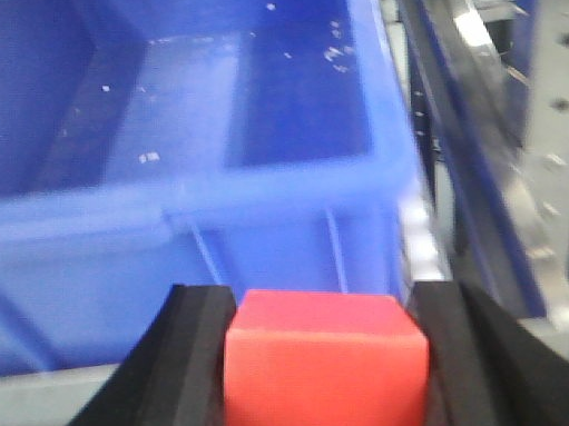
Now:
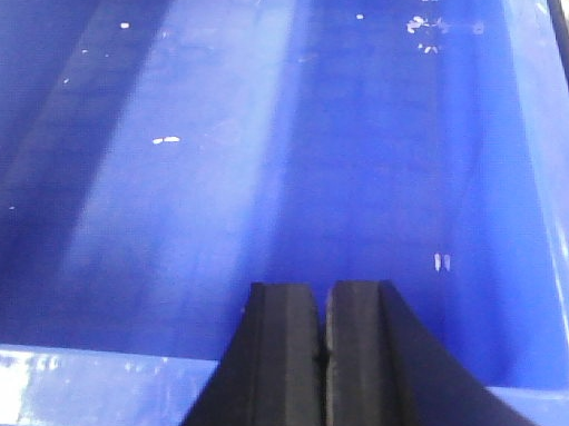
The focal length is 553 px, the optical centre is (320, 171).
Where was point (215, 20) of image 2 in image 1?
[177, 74]
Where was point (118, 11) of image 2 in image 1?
[100, 79]
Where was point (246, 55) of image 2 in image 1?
[204, 93]
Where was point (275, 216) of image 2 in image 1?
hidden
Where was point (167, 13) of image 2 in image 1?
[139, 75]
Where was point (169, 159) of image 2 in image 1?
[152, 171]
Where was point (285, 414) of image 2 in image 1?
on the gripper
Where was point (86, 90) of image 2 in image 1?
[81, 136]
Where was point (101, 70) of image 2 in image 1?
[92, 121]
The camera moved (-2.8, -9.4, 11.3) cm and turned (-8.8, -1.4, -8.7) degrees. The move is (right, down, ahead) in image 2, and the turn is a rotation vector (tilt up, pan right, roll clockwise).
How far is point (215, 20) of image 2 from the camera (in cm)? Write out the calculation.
Same point in image 1: (177, 74)
Lens distortion: small
With the camera's turn undone = (177, 74) rotated by (8.8, 1.4, 8.7) degrees = (209, -36)
Parallax in y = -36 − 20 = -56 px
Pixels from centre = -36 − 171 = -207 px
Depth = (focal length × move down − pixels from centre × move ahead) / parallax = (553 × (-9.4) − (-207) × 11.3) / (-56) = (-5198.2 − (-2339.1)) / (-56) = -2859.1 / (-56) = 51.1 cm
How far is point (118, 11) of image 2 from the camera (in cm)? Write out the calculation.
Same point in image 1: (100, 79)
Lens distortion: small
With the camera's turn undone = (100, 79) rotated by (8.8, 1.4, 8.7) degrees = (130, -43)
Parallax in y = -43 − 11 = -54 px
Pixels from centre = -43 − 171 = -214 px
Depth = (focal length × move down − pixels from centre × move ahead) / parallax = (553 × (-9.4) − (-214) × 11.3) / (-54) = (-5198.2 − (-2418.2)) / (-54) = -2780 / (-54) = 51.5 cm
